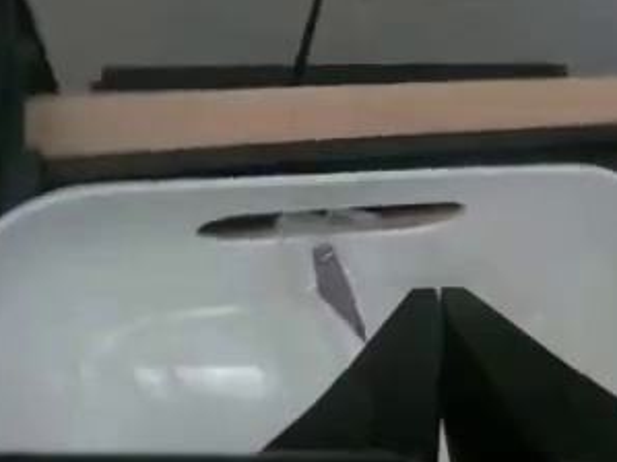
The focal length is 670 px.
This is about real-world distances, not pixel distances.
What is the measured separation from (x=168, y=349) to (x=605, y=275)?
0.350 ft

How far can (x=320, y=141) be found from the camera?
0.199 m

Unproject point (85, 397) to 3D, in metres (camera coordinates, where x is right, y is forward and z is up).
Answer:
(-0.052, 0.167, -0.039)

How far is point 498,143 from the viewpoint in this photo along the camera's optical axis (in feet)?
0.679

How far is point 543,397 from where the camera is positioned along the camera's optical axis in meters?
0.067

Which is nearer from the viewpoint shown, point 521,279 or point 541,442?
point 541,442

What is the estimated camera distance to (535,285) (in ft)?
0.524

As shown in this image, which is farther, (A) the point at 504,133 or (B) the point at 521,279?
(A) the point at 504,133

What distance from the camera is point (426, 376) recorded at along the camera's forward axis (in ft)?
0.240

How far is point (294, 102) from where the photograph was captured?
207 millimetres

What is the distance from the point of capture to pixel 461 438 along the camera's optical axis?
0.281 feet

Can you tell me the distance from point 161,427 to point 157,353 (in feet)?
0.062

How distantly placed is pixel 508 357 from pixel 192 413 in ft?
0.374

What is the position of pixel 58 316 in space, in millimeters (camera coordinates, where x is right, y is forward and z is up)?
(-56, 159, -19)

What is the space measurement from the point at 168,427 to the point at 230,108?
92 mm

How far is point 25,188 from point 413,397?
132 millimetres

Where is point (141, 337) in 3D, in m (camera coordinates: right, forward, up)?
(-0.040, 0.170, -0.026)

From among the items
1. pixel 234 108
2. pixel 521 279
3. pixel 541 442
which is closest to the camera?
pixel 541 442

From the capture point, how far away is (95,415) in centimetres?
16.8

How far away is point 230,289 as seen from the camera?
0.553 ft

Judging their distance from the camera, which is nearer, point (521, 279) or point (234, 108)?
point (521, 279)

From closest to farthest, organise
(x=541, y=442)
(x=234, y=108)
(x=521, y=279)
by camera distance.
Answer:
(x=541, y=442) < (x=521, y=279) < (x=234, y=108)
